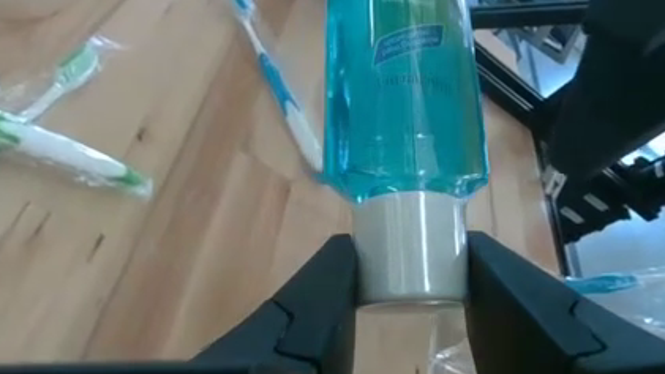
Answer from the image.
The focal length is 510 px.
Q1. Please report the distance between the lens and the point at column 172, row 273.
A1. 28.0 cm from the camera.

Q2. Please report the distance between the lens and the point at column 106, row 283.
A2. 25.7 cm from the camera.

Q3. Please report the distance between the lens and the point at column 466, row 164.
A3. 10.1 cm from the camera.

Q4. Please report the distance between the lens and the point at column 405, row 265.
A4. 9.1 cm from the camera.

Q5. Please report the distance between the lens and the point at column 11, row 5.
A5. 30.0 cm from the camera.

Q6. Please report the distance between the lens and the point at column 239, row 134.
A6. 35.7 cm from the camera.

